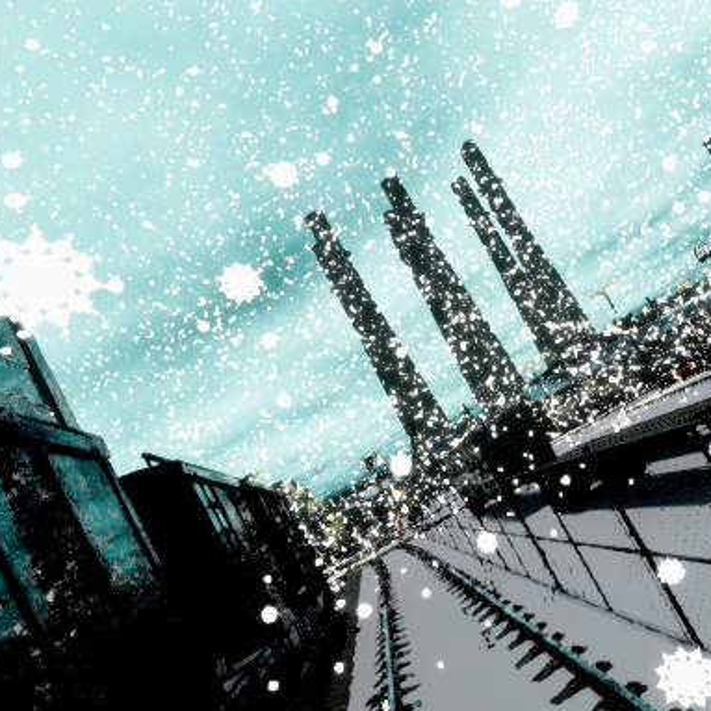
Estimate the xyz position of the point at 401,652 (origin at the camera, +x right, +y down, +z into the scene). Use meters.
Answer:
(0.87, 5.48, 10.28)

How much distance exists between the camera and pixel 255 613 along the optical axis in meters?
9.75

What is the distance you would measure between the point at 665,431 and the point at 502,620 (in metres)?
6.35

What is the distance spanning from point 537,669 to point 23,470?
18.6 feet

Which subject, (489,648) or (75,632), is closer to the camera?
(75,632)

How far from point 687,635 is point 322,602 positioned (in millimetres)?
14333

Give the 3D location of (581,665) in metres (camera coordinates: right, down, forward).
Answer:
(2.20, 3.01, 5.19)

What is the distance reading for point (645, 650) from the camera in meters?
5.22

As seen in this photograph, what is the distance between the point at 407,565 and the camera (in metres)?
24.8

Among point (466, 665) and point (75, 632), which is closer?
point (75, 632)

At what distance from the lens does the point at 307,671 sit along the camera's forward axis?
1319 centimetres

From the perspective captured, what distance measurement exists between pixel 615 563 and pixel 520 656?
3.01 meters

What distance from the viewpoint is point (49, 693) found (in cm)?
412

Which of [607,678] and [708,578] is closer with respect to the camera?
[607,678]

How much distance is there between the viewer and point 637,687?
4506mm

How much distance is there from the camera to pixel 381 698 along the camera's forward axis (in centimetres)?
821

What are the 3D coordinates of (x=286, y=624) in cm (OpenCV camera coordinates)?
(-130, 529, 1129)

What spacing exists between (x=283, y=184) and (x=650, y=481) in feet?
50.3

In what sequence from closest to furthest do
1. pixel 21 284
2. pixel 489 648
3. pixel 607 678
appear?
pixel 21 284 → pixel 607 678 → pixel 489 648

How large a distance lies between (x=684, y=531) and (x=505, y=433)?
46.0 ft

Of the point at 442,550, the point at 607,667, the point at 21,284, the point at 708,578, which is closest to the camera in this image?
the point at 21,284

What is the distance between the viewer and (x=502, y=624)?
28.6 ft

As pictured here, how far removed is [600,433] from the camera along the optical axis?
4323 centimetres
